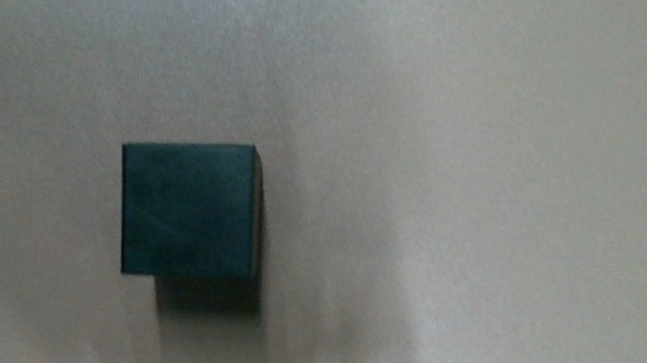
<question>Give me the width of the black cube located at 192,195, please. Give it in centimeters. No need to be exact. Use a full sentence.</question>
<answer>Measured across, the black cube located at 192,195 comes to 3cm.</answer>
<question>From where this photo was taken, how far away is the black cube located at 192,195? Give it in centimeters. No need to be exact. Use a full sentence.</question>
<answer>The camera sees the black cube located at 192,195 at a depth of 13cm.</answer>
